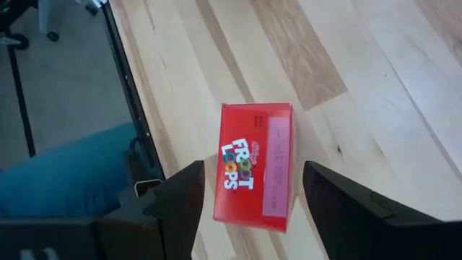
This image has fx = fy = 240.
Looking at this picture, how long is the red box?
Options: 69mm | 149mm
69mm
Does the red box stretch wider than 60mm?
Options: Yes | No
No
